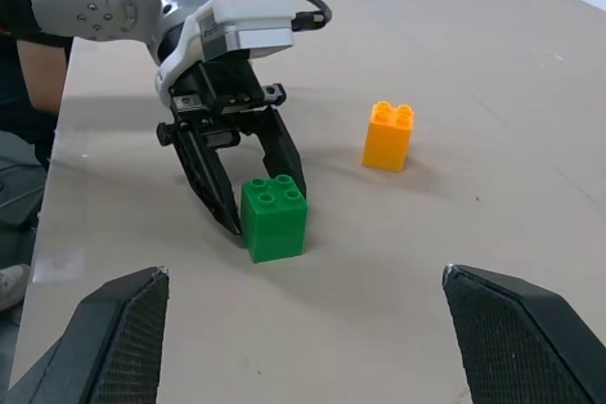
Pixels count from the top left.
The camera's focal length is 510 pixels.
**Length of the orange-yellow cube (longest side)?**
Looks like 2 inches.

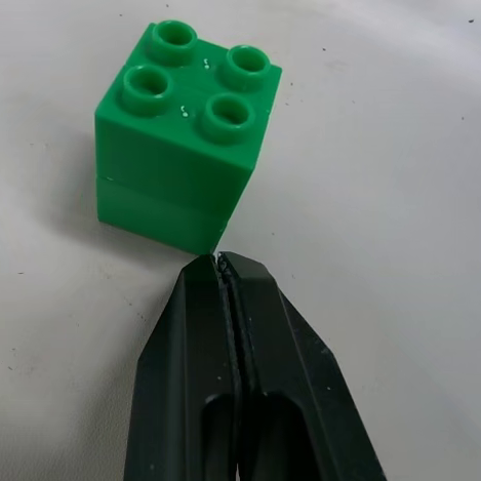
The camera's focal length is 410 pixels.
**Length of the green cube (longest side)?**
Looks like 2 inches.

